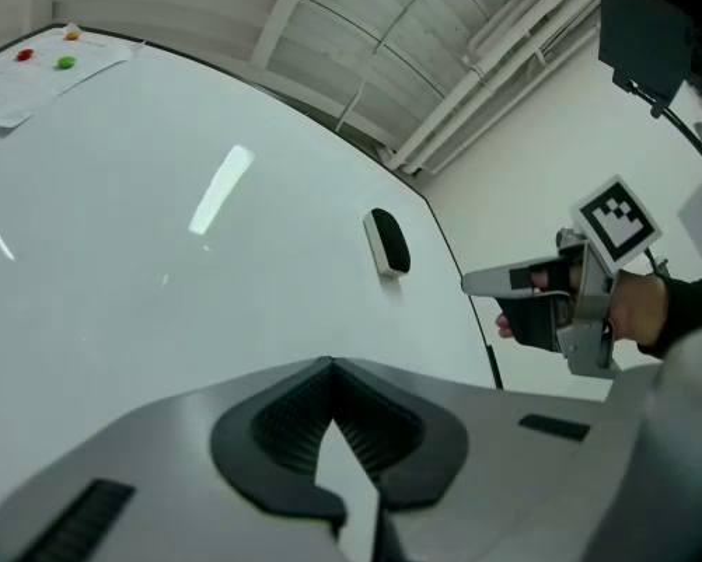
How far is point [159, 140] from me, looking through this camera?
138 millimeters
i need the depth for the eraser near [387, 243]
325 millimeters
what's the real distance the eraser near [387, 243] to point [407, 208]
297 millimeters
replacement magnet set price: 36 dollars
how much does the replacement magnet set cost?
the replacement magnet set costs 36 dollars.
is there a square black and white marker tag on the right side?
yes, there is
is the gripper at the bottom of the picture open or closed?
closed, the tips meet
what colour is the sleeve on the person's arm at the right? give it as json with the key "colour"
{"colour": "black"}
